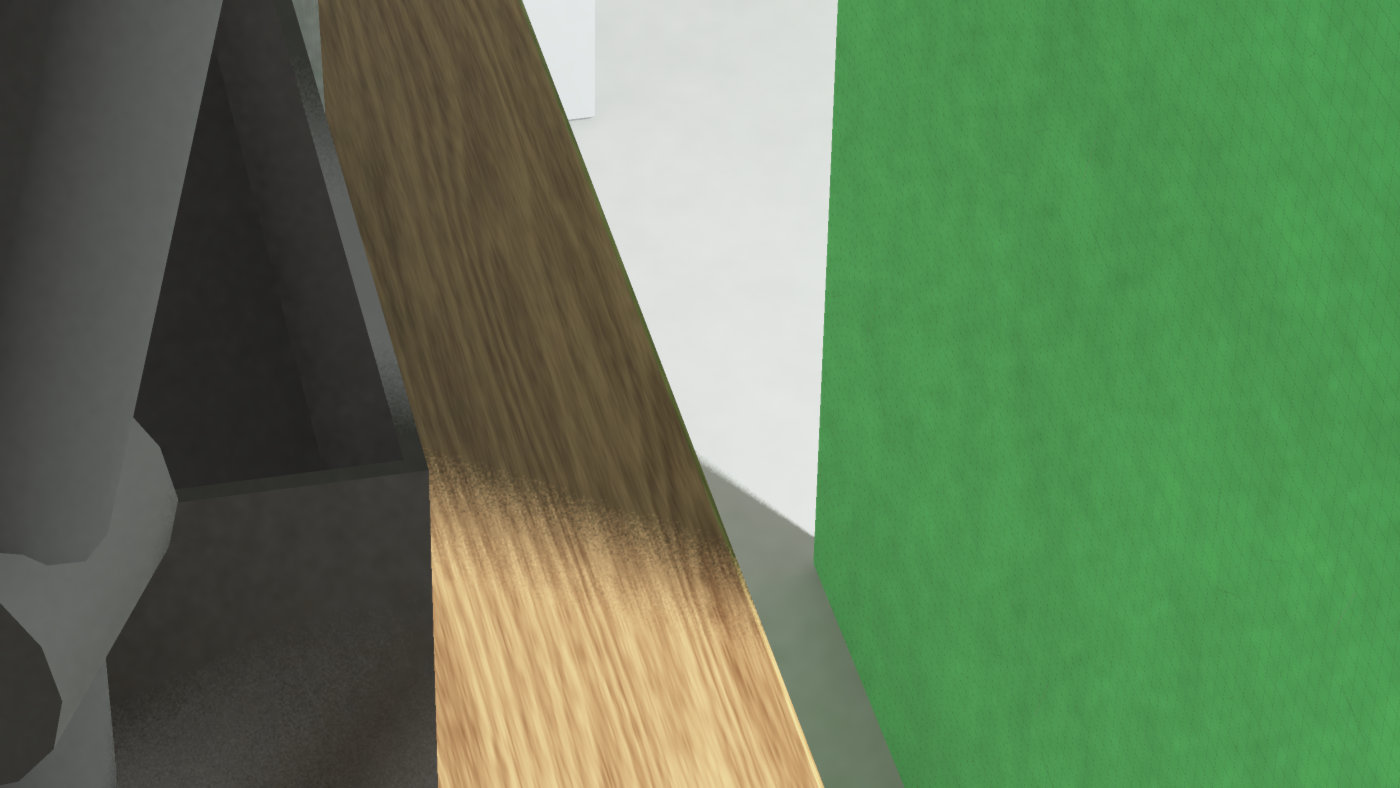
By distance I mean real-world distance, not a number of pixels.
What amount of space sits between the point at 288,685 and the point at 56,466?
178 millimetres

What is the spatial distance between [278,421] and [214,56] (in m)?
0.19

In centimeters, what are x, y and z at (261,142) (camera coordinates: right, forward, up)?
(-12.9, 120.4, 7.4)

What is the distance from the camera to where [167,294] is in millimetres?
1210

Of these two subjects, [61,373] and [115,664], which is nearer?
[61,373]

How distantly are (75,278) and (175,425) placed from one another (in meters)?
0.38

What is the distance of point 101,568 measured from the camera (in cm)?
85.3

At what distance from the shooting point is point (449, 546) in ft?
3.69

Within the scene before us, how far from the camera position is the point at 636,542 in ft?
3.70

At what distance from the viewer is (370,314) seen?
1.00m

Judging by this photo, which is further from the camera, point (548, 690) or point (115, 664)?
point (548, 690)

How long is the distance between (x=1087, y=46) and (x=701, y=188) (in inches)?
38.82

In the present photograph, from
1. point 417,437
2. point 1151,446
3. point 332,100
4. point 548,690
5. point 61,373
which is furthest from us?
point 1151,446

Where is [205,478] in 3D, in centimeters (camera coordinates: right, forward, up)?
(-13.7, 114.1, -2.3)

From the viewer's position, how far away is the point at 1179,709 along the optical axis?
175.8 centimetres

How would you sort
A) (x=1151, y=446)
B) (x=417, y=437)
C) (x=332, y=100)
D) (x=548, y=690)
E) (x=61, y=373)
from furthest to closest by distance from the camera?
(x=1151, y=446), (x=332, y=100), (x=548, y=690), (x=417, y=437), (x=61, y=373)

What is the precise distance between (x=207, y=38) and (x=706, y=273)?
1893mm

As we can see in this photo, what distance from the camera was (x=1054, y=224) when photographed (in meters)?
1.85

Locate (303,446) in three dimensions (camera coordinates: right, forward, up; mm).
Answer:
(-111, 1153, -15)

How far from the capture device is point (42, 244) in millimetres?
780

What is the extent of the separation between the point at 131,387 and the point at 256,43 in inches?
14.61

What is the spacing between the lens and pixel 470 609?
110.3cm

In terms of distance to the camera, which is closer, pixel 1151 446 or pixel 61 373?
pixel 61 373
